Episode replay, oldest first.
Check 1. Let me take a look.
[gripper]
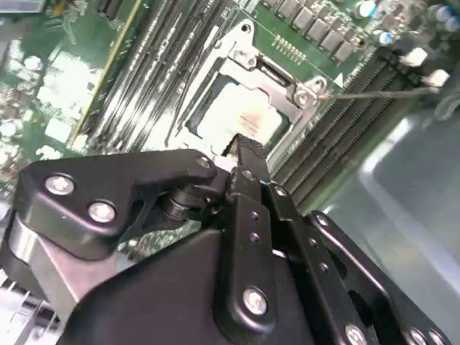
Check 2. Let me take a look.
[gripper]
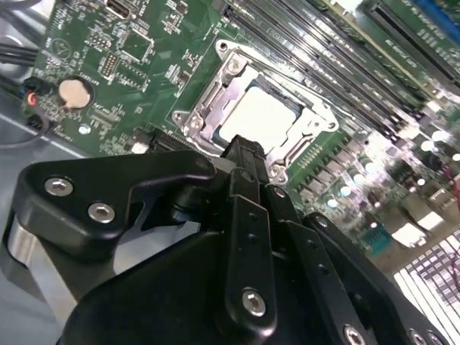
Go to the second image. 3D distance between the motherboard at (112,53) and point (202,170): 12.9cm
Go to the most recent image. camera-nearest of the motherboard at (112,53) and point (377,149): the motherboard at (112,53)
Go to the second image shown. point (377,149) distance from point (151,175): 19.5cm
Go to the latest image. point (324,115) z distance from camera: 21.3cm
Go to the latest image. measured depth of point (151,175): 9.4cm
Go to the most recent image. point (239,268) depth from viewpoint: 7.2cm
